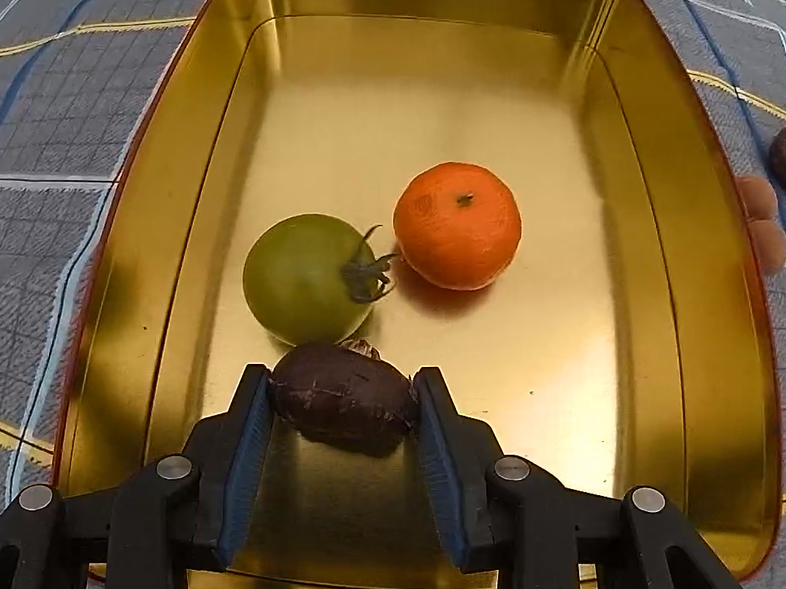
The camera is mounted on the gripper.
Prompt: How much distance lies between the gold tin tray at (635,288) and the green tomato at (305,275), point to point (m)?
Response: 0.118

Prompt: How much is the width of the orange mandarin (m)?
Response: 0.037

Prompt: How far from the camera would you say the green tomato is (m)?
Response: 0.117

